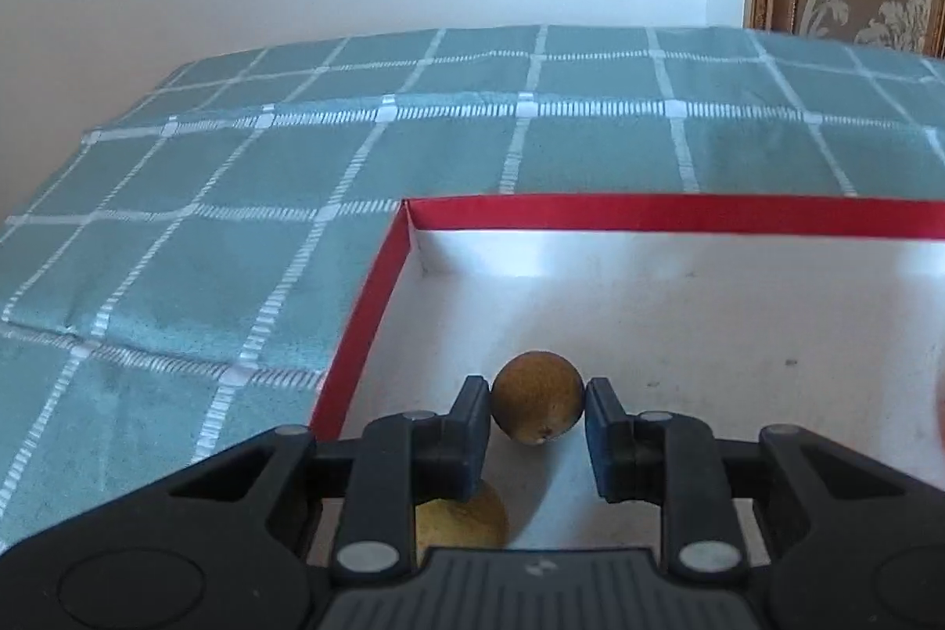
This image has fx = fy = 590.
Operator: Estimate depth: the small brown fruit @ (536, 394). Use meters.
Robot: Roughly 0.146 meters.
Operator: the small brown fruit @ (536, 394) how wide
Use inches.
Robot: Roughly 1.0 inches.
